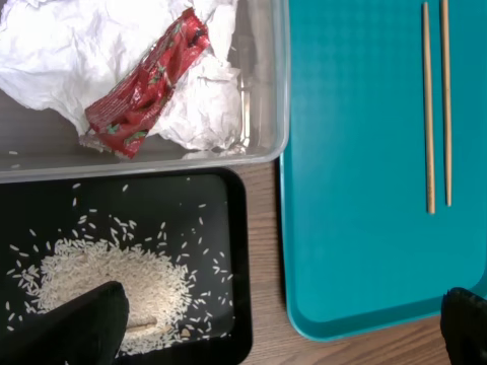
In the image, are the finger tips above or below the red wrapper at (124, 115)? Below
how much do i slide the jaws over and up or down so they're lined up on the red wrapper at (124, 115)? Left: 11.8 centimeters and up: 1.2 centimeters
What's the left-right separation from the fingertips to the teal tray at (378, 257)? Right: 10.9 centimeters
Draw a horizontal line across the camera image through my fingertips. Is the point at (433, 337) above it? No
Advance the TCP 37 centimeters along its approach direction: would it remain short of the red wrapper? No
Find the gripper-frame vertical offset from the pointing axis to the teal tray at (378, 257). Down: 17.6 centimeters
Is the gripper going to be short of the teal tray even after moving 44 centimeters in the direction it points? No
